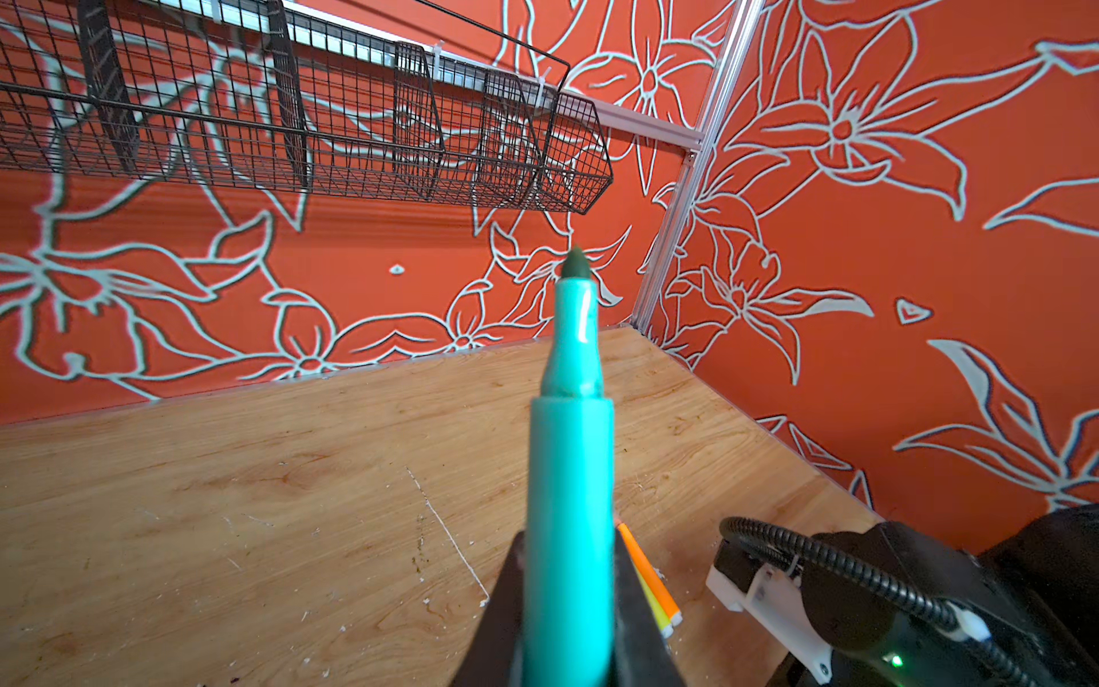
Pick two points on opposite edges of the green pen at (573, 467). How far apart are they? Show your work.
Actual span ≈ 1.4 cm
Edges: (528, 467), (612, 468)
Span in pixels = √((612 − 528)² + (468 − 467)²) = 84 px
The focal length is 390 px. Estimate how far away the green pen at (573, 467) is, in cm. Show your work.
Depth = focal length × actual span ÷ span in pixels = 390 × 1.4 ÷ 84 = 6.5 cm
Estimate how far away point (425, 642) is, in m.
0.315
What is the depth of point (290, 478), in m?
0.405
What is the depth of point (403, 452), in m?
0.466
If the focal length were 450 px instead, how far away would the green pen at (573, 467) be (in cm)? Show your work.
Depth = focal length × actual span ÷ span in pixels = 450 × 1.4 ÷ 84 = 7.5 cm
